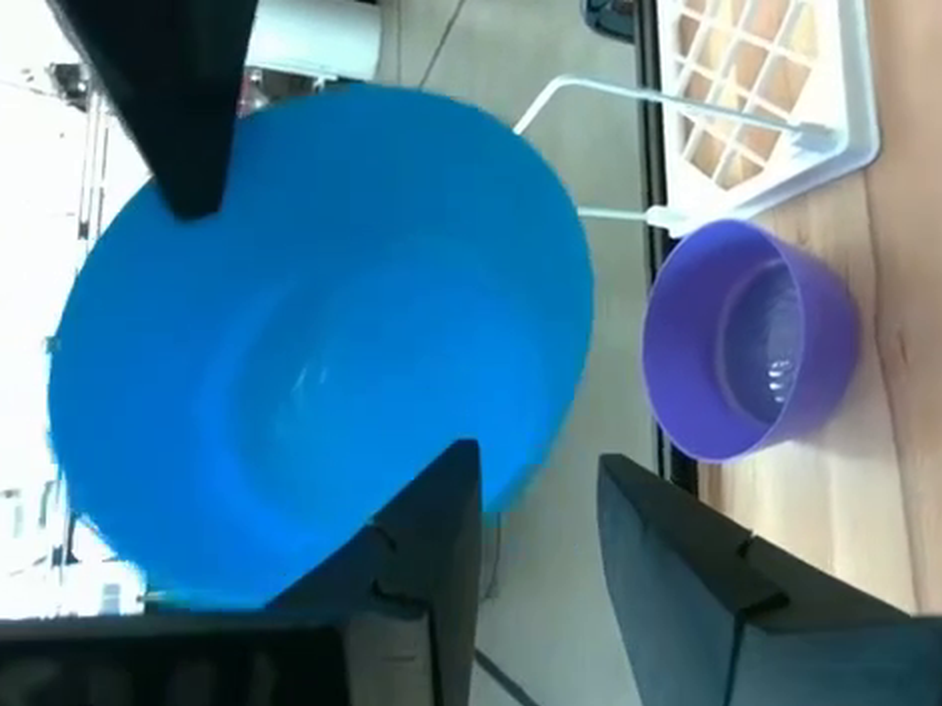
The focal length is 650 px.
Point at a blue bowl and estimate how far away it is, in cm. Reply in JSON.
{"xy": [311, 333], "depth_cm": 17.2}
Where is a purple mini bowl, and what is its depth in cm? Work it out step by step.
Position in the image: (751, 329)
Edges: (645, 366), (850, 298)
Size in pixels = √((850 − 645)² + (366 − 298)²) = 216 px
Real size ≈ 11.4 cm
Depth = focal length × real size ÷ size in pixels = 650 × 11.4 ÷ 216 = 34.3 cm
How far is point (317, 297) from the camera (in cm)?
17.2
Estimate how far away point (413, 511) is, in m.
0.081
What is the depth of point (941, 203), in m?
0.257
